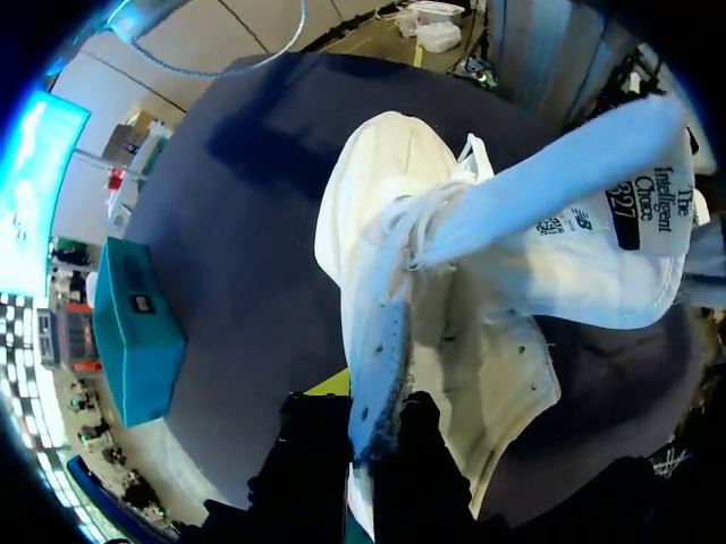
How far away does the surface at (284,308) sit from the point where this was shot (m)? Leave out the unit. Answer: 0.300
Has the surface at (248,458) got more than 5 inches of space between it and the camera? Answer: Yep.
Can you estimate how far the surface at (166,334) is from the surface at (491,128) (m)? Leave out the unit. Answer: 0.625
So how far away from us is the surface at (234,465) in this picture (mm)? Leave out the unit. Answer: 311
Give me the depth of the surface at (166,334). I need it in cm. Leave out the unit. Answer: 32.8
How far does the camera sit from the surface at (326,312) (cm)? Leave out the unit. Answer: 28.2
